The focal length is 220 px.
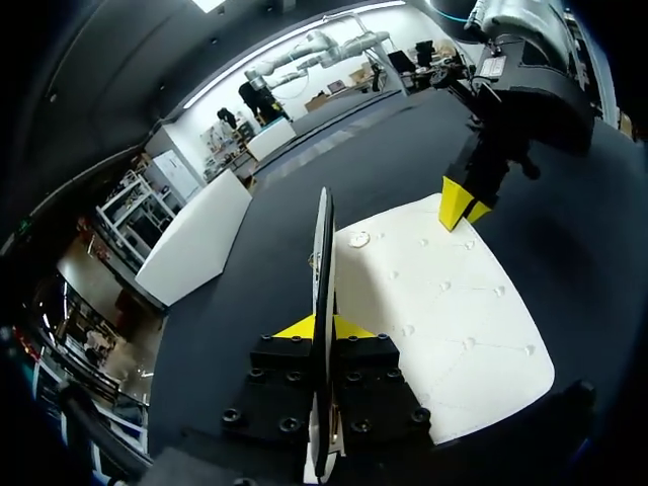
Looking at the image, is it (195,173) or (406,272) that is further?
(195,173)

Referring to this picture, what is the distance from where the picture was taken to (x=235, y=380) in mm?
224

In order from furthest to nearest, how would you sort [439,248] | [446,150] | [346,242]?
[446,150], [346,242], [439,248]

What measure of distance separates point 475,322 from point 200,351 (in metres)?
0.398

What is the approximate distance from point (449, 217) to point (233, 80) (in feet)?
18.537

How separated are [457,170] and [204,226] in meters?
0.496

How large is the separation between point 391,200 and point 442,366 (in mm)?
261

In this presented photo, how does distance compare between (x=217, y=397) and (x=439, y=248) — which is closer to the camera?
(x=439, y=248)

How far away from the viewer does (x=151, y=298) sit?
2.347 m

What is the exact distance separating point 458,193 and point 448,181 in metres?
0.015

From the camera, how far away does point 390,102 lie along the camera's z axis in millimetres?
1017

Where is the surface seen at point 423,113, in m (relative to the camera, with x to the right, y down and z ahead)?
(0.306, -0.389, 0.519)

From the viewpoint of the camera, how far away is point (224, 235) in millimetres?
511

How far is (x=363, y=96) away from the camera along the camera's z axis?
1.373m

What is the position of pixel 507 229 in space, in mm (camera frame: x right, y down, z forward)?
(202, -13, 171)

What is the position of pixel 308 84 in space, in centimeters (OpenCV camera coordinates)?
(-34.6, -354.0, 390.0)

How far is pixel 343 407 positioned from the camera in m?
0.053

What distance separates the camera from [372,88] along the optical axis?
3.345m

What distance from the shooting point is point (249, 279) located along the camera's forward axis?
1.227ft

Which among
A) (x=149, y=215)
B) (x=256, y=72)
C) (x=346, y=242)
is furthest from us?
(x=149, y=215)

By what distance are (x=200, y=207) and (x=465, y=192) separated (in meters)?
0.530

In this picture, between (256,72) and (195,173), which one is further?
(195,173)

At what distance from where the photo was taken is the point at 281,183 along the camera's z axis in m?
0.679
